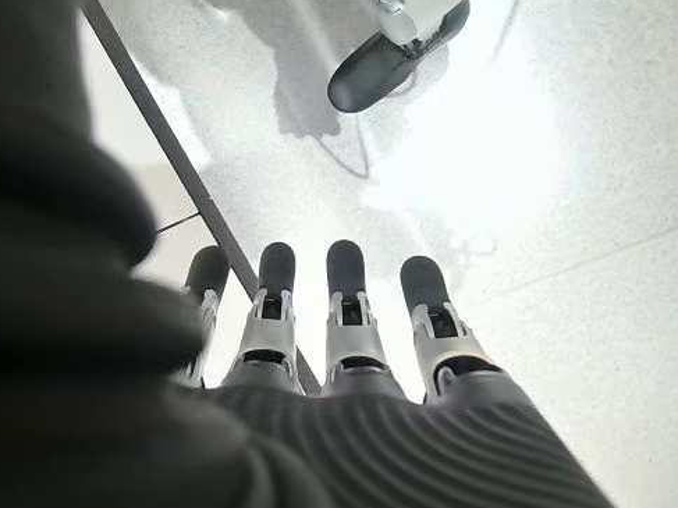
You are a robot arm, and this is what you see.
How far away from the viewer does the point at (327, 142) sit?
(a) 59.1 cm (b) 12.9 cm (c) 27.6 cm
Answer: a
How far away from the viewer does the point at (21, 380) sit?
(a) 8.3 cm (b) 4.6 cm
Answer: b
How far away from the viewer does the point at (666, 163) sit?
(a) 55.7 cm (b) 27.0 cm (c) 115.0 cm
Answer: a
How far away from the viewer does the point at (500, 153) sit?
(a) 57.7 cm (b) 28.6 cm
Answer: a
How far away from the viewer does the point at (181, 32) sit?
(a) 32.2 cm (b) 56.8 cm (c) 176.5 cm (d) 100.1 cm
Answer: b
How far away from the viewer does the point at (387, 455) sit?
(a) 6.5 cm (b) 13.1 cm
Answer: a
